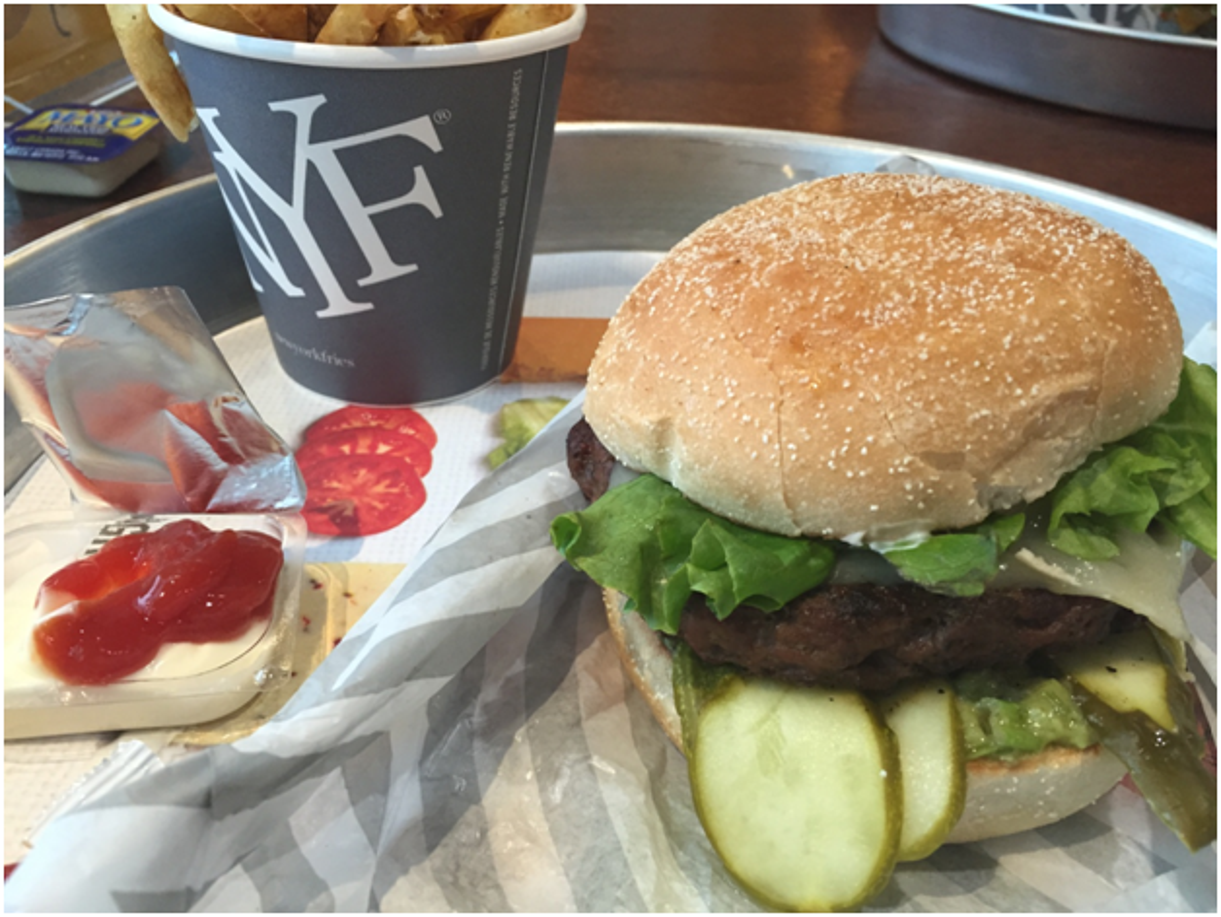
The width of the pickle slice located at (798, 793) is 3.9 cm.
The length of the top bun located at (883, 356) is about 10.9 cm.
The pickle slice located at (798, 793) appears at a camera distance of 23.2 cm.
